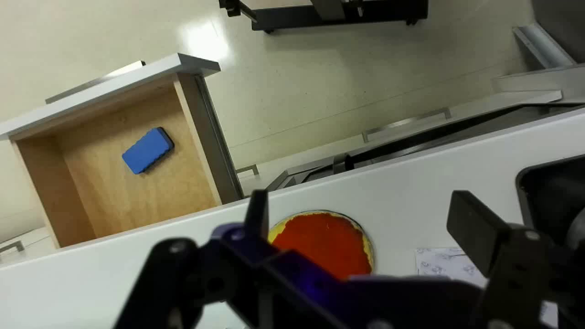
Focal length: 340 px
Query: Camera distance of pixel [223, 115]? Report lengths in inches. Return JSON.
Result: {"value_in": 60.4}
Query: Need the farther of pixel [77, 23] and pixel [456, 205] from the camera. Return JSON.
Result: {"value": "pixel [77, 23]"}
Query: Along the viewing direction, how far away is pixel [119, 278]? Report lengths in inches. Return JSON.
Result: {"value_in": 23.7}
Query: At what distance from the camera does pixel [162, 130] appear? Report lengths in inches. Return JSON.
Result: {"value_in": 27.7}
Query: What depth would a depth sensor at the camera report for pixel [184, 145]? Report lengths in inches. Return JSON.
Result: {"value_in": 27.8}
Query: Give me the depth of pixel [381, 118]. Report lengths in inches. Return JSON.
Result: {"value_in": 56.1}
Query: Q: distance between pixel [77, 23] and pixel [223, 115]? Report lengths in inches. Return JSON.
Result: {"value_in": 30.9}
